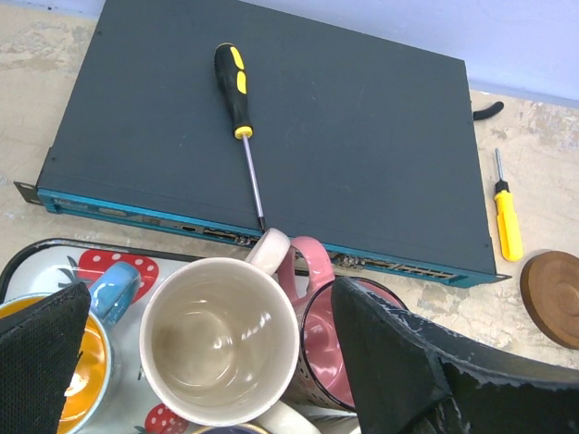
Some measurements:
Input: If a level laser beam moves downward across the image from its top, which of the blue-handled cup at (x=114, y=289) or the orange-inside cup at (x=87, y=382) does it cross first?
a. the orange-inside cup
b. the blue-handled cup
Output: b. the blue-handled cup
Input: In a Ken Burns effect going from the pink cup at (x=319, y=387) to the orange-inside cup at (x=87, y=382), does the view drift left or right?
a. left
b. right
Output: a. left
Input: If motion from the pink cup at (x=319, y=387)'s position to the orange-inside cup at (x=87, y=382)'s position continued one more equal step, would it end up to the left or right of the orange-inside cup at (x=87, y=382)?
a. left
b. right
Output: a. left
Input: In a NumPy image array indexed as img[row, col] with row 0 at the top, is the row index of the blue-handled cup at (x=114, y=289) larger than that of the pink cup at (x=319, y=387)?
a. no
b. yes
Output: a. no
